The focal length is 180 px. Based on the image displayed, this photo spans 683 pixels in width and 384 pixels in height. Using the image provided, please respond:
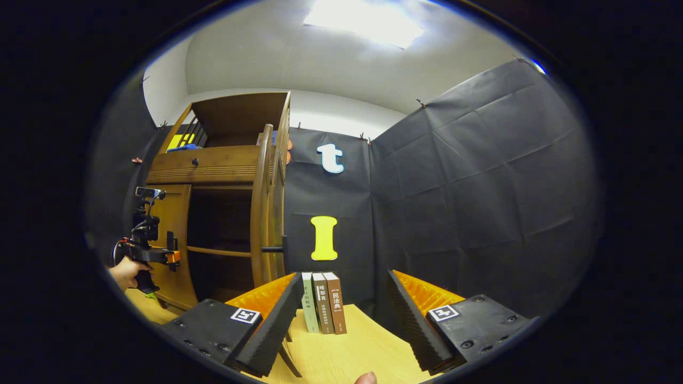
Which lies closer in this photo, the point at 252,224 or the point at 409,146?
the point at 252,224

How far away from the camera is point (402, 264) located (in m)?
0.918

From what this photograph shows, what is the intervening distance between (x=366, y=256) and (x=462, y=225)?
730mm

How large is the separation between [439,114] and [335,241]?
1.146 m

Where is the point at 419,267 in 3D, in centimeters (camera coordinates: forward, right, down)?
(80.5, 41.9, 44.7)

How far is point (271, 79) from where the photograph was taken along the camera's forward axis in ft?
5.773

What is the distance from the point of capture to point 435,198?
0.806 meters

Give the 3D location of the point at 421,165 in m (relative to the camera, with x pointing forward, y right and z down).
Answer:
(0.924, 0.462, -0.207)

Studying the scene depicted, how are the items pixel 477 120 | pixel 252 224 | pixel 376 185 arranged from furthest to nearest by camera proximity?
pixel 376 185 → pixel 477 120 → pixel 252 224

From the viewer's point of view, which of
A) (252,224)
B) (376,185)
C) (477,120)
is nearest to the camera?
(252,224)

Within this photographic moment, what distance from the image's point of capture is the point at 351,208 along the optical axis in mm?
1238

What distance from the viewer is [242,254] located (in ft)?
1.394

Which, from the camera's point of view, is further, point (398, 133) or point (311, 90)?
point (311, 90)

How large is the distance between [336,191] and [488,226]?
3.251 feet

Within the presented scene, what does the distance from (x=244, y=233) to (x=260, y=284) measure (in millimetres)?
720

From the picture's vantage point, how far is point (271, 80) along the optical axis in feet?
5.810

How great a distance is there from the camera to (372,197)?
1318 millimetres

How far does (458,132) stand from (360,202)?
87.1cm

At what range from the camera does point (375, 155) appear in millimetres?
1384

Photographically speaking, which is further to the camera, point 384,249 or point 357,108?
point 357,108

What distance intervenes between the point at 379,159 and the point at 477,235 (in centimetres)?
96.9

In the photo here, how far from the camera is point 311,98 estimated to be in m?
2.053

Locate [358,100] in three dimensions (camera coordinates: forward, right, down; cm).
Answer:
(236.5, 24.6, -174.4)
